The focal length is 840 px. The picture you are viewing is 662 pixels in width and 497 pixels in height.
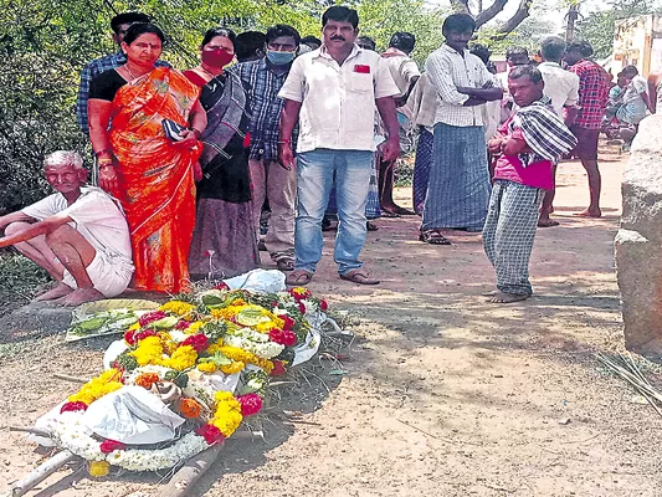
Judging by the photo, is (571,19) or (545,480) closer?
(545,480)

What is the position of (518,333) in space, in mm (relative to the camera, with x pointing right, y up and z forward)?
(1088, -494, 4916)

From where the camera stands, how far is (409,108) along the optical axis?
829 centimetres

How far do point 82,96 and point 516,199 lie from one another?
2.89 metres

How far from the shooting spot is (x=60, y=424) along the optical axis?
3.27m

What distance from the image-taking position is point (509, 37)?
18594 mm

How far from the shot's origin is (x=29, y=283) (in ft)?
20.0

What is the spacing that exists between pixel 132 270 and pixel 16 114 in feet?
9.06

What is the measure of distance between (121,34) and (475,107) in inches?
132

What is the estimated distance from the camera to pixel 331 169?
602 centimetres

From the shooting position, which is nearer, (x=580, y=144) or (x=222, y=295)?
(x=222, y=295)

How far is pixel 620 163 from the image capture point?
54.1 ft

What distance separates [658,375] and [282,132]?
304cm

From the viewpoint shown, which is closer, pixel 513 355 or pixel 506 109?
pixel 513 355

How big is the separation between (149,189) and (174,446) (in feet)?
8.28

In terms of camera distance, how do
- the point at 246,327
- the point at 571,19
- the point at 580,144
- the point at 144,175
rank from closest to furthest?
the point at 246,327 < the point at 144,175 < the point at 580,144 < the point at 571,19

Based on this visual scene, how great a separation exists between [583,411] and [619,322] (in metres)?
1.47

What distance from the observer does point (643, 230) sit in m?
4.31

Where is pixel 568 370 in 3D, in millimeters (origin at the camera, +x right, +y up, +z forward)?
(1207, -622, 4312)

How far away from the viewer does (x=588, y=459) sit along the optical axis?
339cm

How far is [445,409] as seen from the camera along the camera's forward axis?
151 inches

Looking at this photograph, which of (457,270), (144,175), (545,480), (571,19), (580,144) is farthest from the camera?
(571,19)

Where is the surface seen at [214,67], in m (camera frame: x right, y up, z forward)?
(-0.82, 1.27, 5.93)
